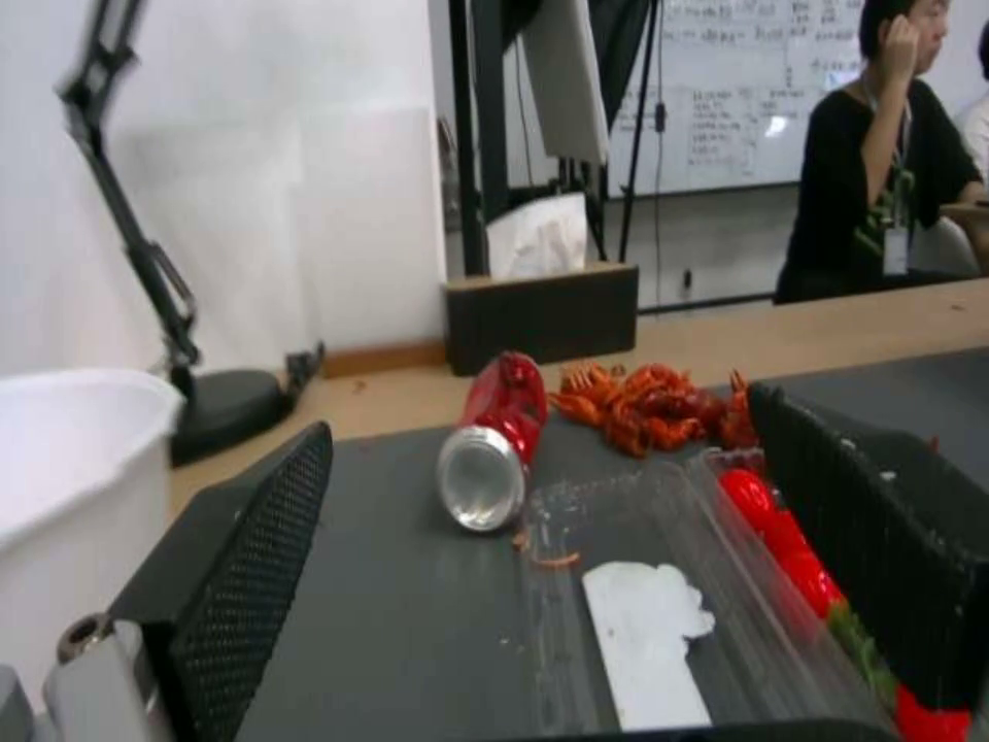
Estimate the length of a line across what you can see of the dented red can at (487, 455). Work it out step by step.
Real size ≈ 12.8 cm
Endpoints: (468, 528), (515, 353)
Size in pixels = sqrt((515 - 468)^2 + (528 - 353)^2) = 181 px
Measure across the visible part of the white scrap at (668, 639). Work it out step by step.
Real size ≈ 5.3 cm
Endpoints: (601, 658), (713, 628)
Size in pixels = sqrt((713 - 601)^2 + (658 - 628)^2) = 116 px
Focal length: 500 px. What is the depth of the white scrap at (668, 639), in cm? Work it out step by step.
Distance from the camera = focal length * real size / size in pixels = 500 * 5.3 / 116 = 22.8 cm
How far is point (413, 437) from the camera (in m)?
0.460
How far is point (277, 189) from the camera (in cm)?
61.7
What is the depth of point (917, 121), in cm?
161.5
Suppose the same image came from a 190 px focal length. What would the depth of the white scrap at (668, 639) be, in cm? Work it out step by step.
Distance from the camera = focal length * real size / size in pixels = 190 * 5.3 / 116 = 8.7 cm
